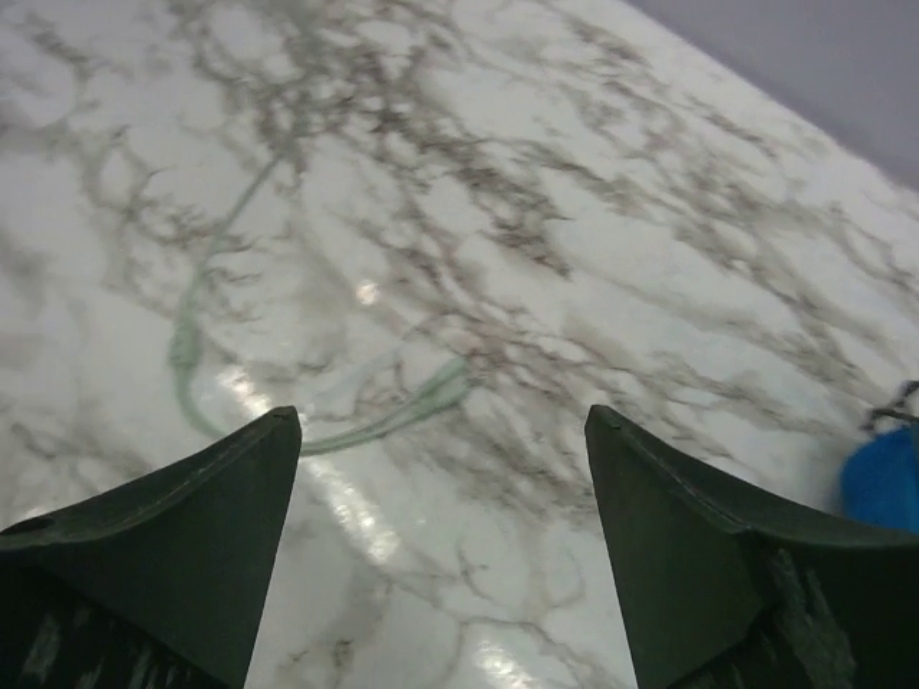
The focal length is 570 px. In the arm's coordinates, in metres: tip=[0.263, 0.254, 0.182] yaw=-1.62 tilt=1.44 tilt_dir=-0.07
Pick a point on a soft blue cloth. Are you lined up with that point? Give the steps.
Soft blue cloth: pixel (879, 481)
Spot straight below the gripper: (408, 558)
Gap right in the picture: about 0.243 m
Gap up in the picture: about 0.032 m
Picture right, in the arm's axes = (cos(yaw), sin(yaw)) = (cos(-1.62), sin(-1.62)) = (-0.049, -0.999)
Picture up, in the arm's axes = (-sin(yaw), cos(yaw)) = (0.999, -0.049)
Move = gap right * picture right + gap up * picture up = 0.243 * (-0.049, -0.999) + 0.032 * (0.999, -0.049) = (0.020, -0.244) m
Goal = tip + move = (0.263, 0.254) + (0.020, -0.244) = (0.283, 0.010) m
Distance to move = sqrt(0.020^2 + (-0.244)^2) = 0.245 m
Lined up (within 0.02 m)? 0.245 >= 0.02, so no
